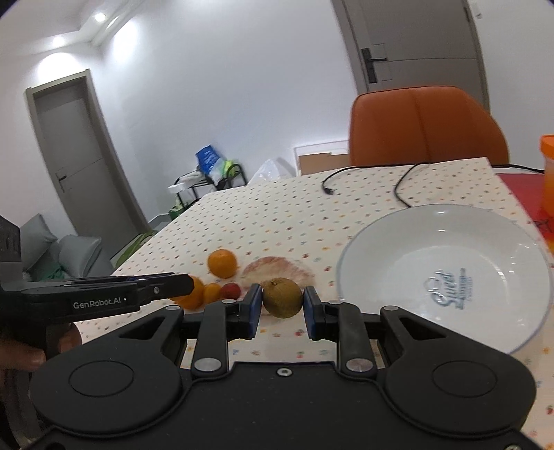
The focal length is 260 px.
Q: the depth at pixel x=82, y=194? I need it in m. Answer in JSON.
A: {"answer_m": 2.02}
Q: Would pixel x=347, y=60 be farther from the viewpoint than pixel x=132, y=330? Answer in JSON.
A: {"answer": true}
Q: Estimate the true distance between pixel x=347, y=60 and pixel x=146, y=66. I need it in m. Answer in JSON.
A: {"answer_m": 1.77}
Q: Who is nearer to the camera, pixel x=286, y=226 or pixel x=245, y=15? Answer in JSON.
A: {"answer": "pixel x=286, y=226"}
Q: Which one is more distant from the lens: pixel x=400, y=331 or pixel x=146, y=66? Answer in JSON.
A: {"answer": "pixel x=146, y=66"}
